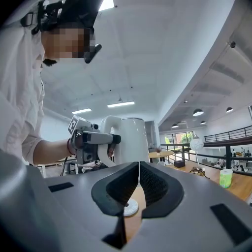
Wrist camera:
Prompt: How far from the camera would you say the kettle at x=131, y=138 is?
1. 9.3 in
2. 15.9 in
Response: 1.

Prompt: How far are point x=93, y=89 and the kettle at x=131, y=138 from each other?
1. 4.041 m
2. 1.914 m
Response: 1.

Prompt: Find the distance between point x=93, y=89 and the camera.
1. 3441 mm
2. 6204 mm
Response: 1.

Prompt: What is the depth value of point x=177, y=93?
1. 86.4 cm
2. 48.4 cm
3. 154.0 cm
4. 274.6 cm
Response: 3.

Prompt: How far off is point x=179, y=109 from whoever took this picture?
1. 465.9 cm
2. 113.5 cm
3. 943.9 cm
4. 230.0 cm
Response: 1.

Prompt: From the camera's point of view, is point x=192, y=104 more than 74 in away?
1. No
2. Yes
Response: 2.

